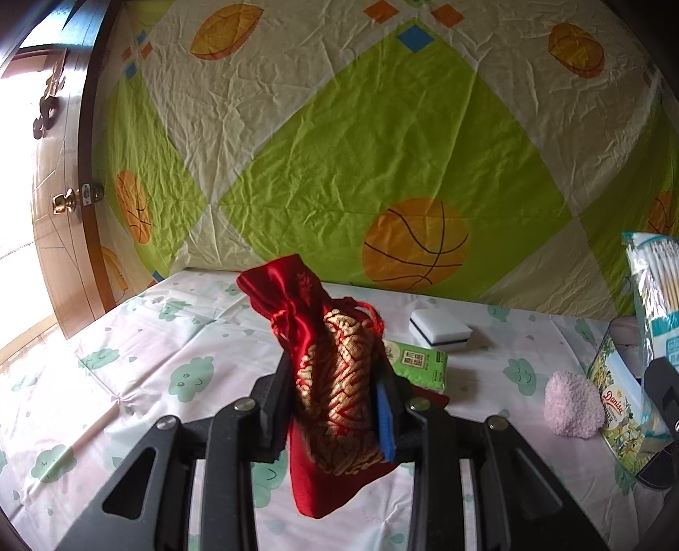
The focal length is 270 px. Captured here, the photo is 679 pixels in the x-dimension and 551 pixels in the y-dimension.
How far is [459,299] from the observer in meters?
0.383

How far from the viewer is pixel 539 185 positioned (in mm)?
264

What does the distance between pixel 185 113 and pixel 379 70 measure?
0.316 meters

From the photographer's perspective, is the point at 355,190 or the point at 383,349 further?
the point at 355,190

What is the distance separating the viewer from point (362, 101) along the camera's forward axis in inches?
11.00

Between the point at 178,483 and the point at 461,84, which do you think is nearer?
the point at 178,483

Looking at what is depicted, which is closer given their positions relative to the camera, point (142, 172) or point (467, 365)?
point (467, 365)

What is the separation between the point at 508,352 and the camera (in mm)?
265

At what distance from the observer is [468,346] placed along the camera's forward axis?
0.282 meters

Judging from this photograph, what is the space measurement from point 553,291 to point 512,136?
0.854 ft

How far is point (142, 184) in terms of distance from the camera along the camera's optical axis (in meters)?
0.397

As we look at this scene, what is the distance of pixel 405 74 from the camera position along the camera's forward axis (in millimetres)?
252

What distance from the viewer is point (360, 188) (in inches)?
12.87

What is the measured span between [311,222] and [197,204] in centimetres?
20.9

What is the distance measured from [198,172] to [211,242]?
12.5cm

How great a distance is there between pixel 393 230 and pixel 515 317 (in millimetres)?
234

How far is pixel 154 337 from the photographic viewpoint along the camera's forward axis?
0.271m

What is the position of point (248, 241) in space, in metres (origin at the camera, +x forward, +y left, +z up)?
(0.404, 0.144, 0.055)

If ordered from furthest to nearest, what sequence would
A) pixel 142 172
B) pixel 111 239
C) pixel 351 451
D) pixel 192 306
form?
pixel 111 239 → pixel 142 172 → pixel 192 306 → pixel 351 451

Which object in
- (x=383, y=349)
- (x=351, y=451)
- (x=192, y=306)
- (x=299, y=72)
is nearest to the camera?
(x=351, y=451)

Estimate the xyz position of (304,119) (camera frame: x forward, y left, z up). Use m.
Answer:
(0.304, 0.045, 0.208)

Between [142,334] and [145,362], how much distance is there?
66mm

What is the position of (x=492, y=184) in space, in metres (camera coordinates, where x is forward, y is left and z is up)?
(0.282, -0.196, 0.118)
